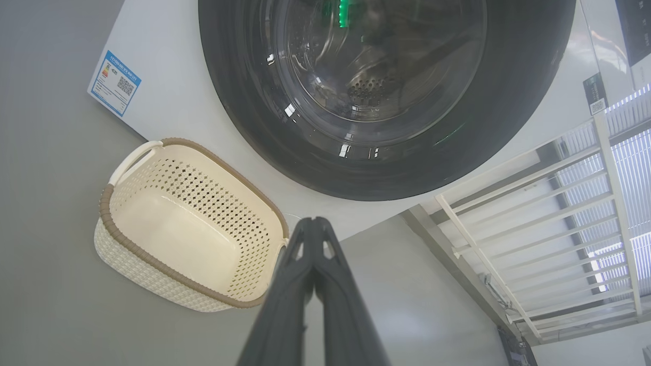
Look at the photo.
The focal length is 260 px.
**Range to pixel (x=118, y=343)? Report lengths in centimetres. Format: JSON**
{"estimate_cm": 34.8}

**What's the camera's distance to pixel (x=121, y=240)? Report lengths in centimetres. Format: JSON**
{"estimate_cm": 29.4}

**how far away is pixel (x=462, y=214) from the camera in this shot
Report lengths in centimetres. Format: JSON**
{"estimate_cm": 167.2}

**What's the camera depth reading for pixel (x=91, y=247)? Report lengths in centimetres. Format: JSON**
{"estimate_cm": 38.3}

**How far from pixel (x=471, y=92) is pixel (x=91, y=247)? Report lengths in centimetres. Format: JSON**
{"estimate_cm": 61.5}

**Give the depth of pixel (x=32, y=218) relative to the camera. Report lengths in centimetres. Format: JSON**
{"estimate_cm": 34.2}

**Range to pixel (x=471, y=92)? Report lengths in centimetres. Format: JSON**
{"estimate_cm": 37.4}

